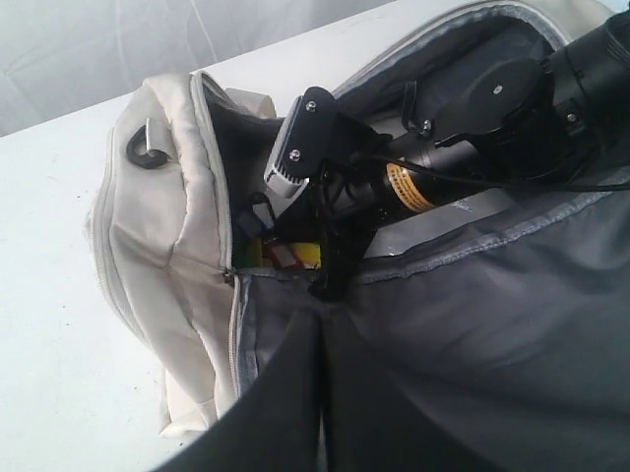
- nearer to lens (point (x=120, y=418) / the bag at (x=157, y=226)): bag at (x=157, y=226)
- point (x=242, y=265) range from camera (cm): 36
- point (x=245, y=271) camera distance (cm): 35
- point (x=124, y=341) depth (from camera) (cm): 47
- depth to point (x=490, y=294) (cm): 34
